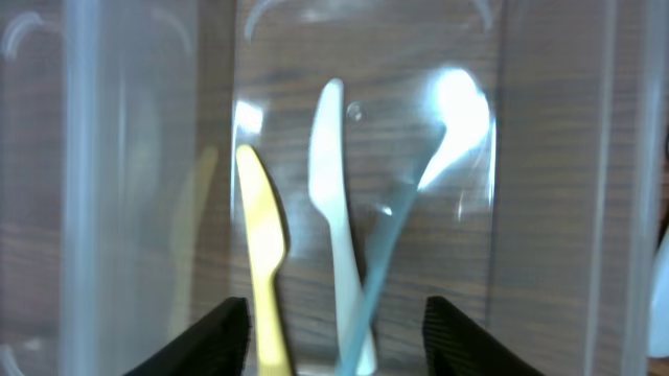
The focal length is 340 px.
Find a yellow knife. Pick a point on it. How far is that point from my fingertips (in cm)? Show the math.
Where the fingertips would meet: at (330, 311), depth ≈ 9.5 cm
Yellow knife: at (266, 239), depth ≈ 21.0 cm
Forward = object depth − fingertip depth = 21.0 − 9.5 = 11.5 cm
Right of the fingertips ≈ -4.0 cm
Down from the fingertips ≈ -0.2 cm
Straight-line distance = √(forward² + right² + down²) = √(11.5² + (-4.0)² + (-0.2)²) = 12.2 cm
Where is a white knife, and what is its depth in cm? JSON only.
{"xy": [326, 158], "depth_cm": 20.4}
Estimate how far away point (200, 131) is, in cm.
22.2
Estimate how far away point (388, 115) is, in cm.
20.1
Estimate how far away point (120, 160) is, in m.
0.233
